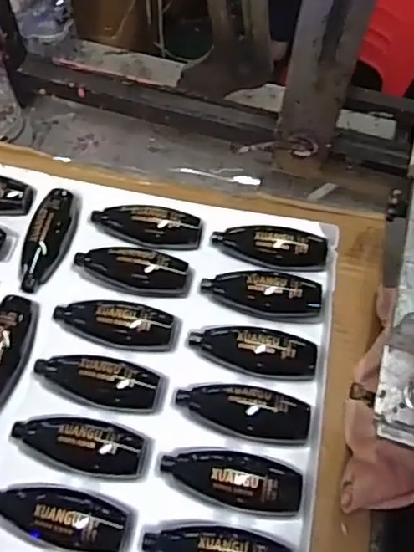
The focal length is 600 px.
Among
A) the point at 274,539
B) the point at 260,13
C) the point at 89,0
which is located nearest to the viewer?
the point at 274,539

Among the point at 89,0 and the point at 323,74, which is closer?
the point at 323,74

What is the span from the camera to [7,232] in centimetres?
54.1

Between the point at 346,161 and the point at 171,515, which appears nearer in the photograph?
the point at 171,515

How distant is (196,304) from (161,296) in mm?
32

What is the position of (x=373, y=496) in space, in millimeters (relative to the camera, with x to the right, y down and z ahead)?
(123, 163, 466)

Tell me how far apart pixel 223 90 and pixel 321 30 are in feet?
0.650

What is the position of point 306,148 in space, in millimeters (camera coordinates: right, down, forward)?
(92, -118, 545)

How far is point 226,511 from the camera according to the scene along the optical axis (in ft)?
1.481

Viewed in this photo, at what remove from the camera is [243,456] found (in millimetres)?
469

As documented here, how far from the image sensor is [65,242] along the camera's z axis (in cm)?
54.3

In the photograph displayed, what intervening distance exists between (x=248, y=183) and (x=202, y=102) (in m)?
0.096

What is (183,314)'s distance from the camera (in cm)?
51.6

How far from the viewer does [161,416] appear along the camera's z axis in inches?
18.84

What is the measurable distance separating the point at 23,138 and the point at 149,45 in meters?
1.003

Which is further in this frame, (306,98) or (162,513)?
(306,98)

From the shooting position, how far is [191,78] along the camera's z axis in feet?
2.071

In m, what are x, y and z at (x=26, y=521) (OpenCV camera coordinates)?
(-0.131, 0.176, 0.444)

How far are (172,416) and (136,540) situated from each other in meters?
0.090

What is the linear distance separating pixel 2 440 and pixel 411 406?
324 mm

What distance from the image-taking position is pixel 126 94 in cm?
59.9

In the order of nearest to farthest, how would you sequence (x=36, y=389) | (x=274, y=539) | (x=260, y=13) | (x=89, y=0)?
(x=274, y=539) < (x=36, y=389) < (x=260, y=13) < (x=89, y=0)

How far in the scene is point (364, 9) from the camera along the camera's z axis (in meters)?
0.413
